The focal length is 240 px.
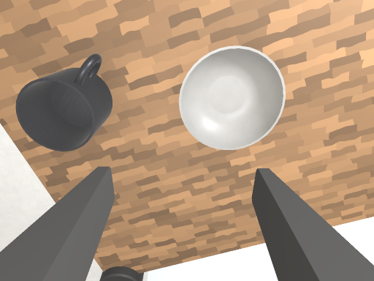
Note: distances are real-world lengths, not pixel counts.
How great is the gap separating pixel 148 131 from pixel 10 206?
1.716m

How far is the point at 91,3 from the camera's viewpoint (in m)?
0.310

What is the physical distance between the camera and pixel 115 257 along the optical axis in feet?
1.636

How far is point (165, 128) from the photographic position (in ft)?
1.254

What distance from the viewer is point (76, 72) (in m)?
0.317

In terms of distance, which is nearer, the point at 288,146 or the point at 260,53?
the point at 260,53

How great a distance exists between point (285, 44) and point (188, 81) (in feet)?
0.466

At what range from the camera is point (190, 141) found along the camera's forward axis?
0.392 meters

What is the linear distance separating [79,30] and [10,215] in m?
1.818

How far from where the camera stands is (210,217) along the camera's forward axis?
18.01 inches

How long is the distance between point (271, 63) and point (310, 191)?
10.10 inches

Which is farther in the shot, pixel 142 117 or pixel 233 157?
pixel 233 157

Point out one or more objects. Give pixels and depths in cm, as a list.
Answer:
- mug (64,108): 36.2 cm
- bowl (232,97): 35.9 cm

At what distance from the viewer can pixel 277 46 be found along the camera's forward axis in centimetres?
33.4

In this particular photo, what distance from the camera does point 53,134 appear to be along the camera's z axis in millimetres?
329

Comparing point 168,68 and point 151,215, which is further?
point 151,215

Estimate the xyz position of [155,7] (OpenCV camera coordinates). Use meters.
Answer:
(-0.041, -0.170, 0.313)

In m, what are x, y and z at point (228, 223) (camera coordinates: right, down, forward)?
(0.079, 0.158, 0.465)
